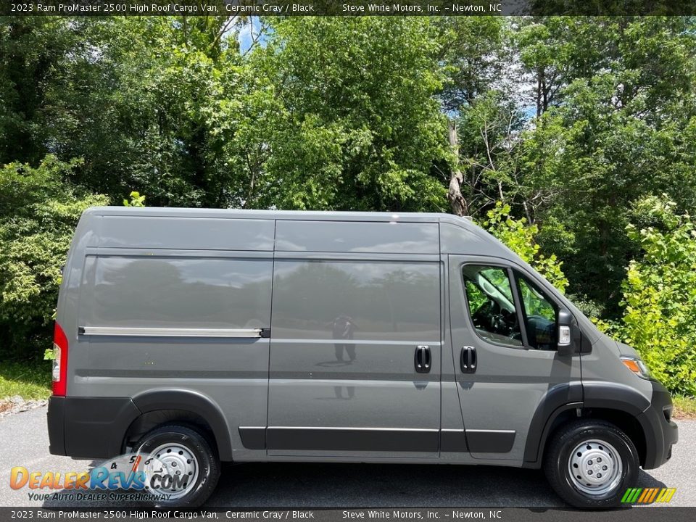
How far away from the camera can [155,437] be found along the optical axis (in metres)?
4.34

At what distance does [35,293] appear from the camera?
9539 millimetres

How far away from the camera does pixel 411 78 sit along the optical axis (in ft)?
51.2

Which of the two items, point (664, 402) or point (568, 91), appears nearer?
point (664, 402)

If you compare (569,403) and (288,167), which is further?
(288,167)

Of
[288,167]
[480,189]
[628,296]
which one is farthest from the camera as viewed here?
[480,189]

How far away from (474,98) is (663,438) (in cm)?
1938

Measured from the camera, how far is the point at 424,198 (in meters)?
17.2

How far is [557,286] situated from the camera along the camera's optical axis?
8578mm

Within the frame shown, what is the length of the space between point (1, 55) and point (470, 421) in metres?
12.5

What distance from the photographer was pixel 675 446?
610 centimetres

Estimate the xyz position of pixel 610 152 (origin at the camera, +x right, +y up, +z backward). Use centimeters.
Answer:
(749, 310, -1603)

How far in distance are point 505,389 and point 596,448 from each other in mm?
887

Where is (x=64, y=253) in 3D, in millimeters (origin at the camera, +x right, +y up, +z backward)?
(-5044, 135, -9969)

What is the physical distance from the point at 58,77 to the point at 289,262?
11079 millimetres

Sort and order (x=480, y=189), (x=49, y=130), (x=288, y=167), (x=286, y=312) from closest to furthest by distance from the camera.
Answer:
(x=286, y=312) < (x=49, y=130) < (x=288, y=167) < (x=480, y=189)

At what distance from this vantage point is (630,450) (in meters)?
4.37

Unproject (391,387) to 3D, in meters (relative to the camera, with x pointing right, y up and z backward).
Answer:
(0.34, -0.97, -4.30)

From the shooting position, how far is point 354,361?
429 cm

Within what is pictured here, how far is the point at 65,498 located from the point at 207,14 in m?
19.2

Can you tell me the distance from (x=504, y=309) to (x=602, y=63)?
16.8 meters

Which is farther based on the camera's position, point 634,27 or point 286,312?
point 634,27

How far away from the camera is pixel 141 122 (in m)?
15.5
